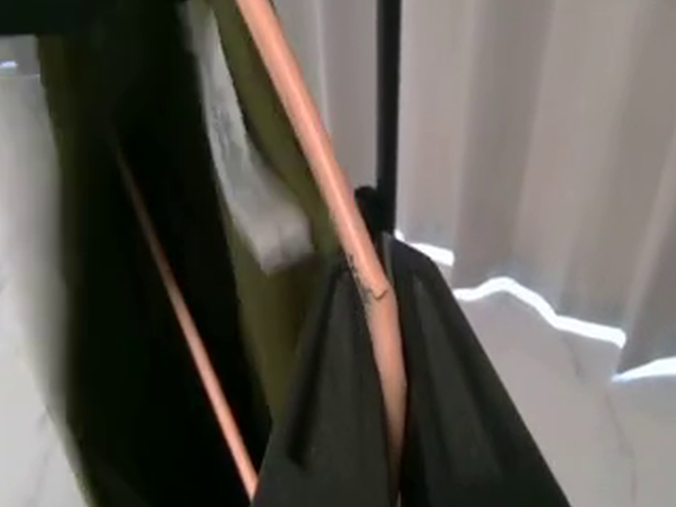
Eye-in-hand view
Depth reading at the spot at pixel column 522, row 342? about 1.5 m
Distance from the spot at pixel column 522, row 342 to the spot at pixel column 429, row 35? about 0.7 m
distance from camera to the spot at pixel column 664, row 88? about 1.1 m
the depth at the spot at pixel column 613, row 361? about 1.5 m
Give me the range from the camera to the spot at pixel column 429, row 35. about 1.4 m
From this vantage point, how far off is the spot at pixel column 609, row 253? about 1.4 m
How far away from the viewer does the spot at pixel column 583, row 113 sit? about 1.3 m
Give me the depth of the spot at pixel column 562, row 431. about 1.3 m
